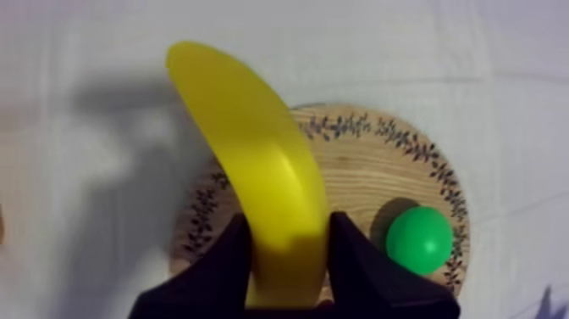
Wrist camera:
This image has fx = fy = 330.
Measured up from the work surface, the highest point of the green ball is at 6 centimeters.
